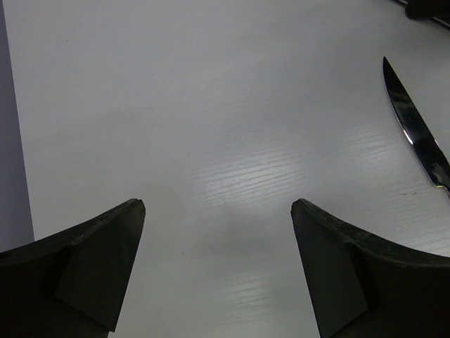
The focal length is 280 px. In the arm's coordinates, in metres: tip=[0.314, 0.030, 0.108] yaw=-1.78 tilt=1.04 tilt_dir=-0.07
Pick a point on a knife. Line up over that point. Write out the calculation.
Knife: pixel (430, 155)
Going straight down, the gripper lands at: (246, 205)
Error right in the image ≈ 0.146 m
Error up in the image ≈ 0.037 m
Image right, in the arm's axes = (cos(yaw), sin(yaw)) = (cos(-1.78), sin(-1.78)) = (-0.208, -0.978)
Image up, in the arm's axes = (-sin(yaw), cos(yaw)) = (0.978, -0.208)
Move = error right * image right + error up * image up = 0.146 * (-0.208, -0.978) + 0.037 * (0.978, -0.208) = (0.006, -0.150) m
Target = tip + move = (0.314, 0.030) + (0.006, -0.150) = (0.320, -0.120) m
Length of the move = sqrt(0.006^2 + (-0.150)^2) = 0.150 m
Lined up before the move (within 0.02 m)? 0.150 >= 0.02, so no
